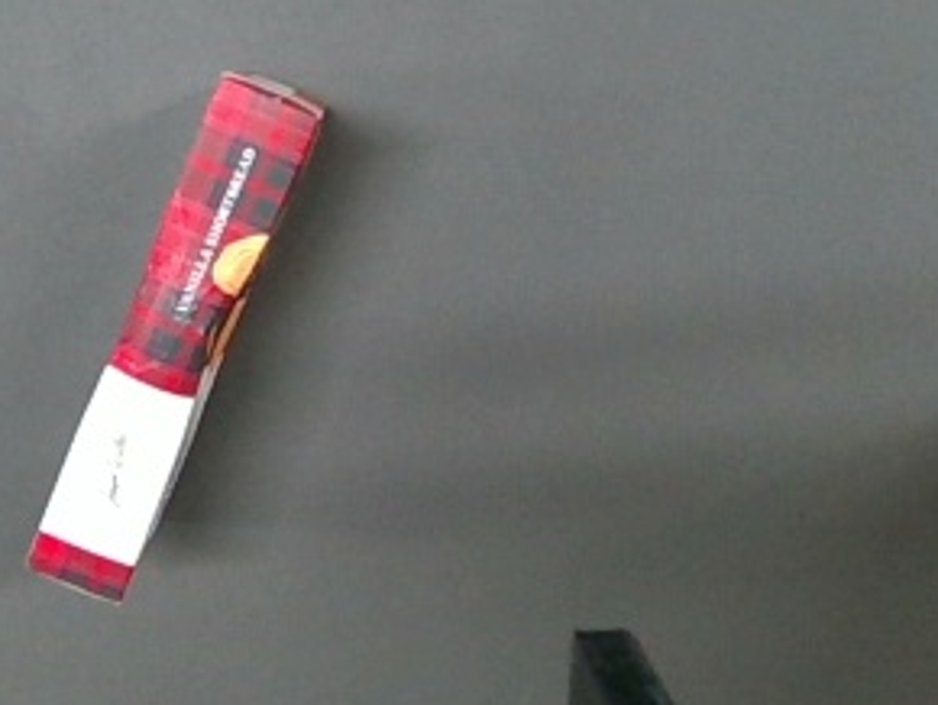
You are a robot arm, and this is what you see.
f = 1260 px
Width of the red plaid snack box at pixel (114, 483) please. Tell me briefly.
Somewhere near 41 mm.
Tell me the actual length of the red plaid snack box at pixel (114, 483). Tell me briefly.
I'd put the red plaid snack box at pixel (114, 483) at 215 mm.
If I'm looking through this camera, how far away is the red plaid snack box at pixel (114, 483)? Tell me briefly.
The camera is 493 mm from the red plaid snack box at pixel (114, 483).
